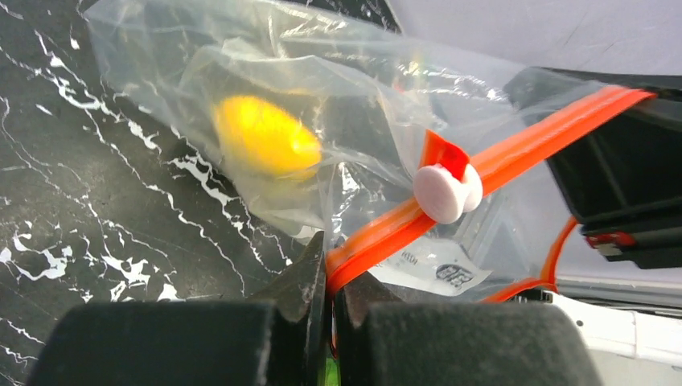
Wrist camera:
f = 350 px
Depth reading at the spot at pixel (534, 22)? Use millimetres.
About 467 mm

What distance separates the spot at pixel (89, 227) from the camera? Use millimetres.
About 268 mm

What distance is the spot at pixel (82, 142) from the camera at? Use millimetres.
About 270 mm

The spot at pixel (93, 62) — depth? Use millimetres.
About 279 mm

